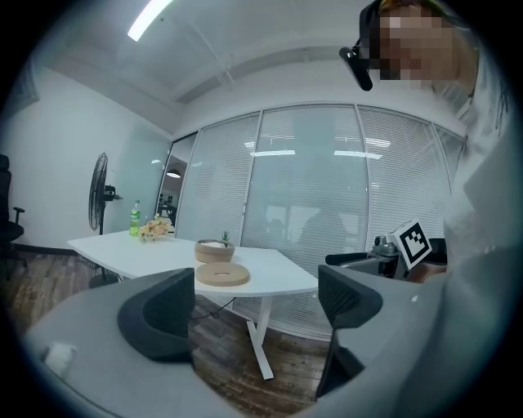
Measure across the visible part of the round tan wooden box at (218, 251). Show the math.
Physical size ≈ 19.6 cm
Endpoints: (194, 251), (234, 251)
Size in pixels = 234 − 194 = 40 px
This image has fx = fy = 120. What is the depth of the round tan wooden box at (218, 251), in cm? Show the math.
Depth = focal length × physical size ÷ size in pixels = 120 × 19.6 ÷ 40 = 58.8 cm
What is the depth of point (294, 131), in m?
1.128
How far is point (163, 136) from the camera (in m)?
1.832
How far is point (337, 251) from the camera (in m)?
0.862
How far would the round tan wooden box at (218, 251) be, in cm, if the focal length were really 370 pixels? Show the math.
Depth = focal length × physical size ÷ size in pixels = 370 × 19.6 ÷ 40 = 181.3 cm
